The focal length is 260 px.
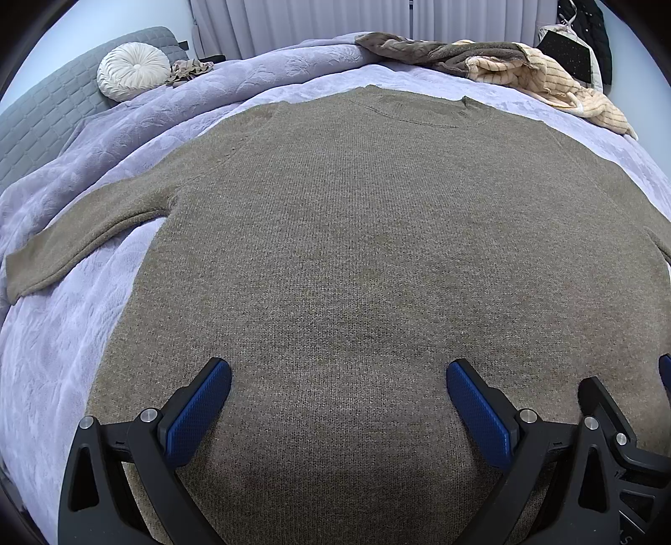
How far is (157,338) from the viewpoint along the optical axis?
104 millimetres

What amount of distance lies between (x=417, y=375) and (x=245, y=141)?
223 millimetres

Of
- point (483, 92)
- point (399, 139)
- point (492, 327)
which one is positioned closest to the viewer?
point (492, 327)

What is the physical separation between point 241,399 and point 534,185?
236mm

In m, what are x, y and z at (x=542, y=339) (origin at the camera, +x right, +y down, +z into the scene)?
(0.094, 0.025, 0.091)

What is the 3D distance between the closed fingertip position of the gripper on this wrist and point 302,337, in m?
0.035

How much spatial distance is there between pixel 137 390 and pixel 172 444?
0.057m

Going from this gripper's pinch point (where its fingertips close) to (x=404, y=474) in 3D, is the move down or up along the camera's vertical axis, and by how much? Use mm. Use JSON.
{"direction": "down", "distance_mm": 34}

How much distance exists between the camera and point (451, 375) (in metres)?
0.090

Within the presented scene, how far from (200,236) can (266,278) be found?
5.8 cm

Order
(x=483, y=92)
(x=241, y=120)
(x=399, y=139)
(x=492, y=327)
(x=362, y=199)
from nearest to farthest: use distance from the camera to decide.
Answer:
(x=492, y=327)
(x=362, y=199)
(x=399, y=139)
(x=241, y=120)
(x=483, y=92)

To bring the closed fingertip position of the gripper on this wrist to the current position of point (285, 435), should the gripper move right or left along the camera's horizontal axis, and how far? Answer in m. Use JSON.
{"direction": "left", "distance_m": 0.019}

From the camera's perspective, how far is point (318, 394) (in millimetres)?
89

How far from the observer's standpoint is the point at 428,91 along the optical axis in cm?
26.2

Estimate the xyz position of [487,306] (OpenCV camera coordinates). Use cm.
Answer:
(6.8, 0.9, 10.4)

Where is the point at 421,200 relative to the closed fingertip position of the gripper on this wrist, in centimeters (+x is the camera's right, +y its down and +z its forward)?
(5.0, -8.7, 1.3)

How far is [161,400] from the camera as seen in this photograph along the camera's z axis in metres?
0.086

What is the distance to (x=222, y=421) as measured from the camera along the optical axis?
0.282 ft

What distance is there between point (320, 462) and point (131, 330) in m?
0.116

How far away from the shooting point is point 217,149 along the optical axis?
0.193 metres

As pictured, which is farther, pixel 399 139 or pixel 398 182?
pixel 399 139

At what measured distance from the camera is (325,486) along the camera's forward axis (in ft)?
0.239

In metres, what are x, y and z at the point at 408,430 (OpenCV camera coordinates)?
(0.026, 0.053, 0.082)

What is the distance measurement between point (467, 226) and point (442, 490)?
13.0cm

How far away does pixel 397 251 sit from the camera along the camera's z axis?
0.406 feet

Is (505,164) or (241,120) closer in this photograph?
(505,164)

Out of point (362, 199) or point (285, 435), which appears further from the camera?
point (362, 199)
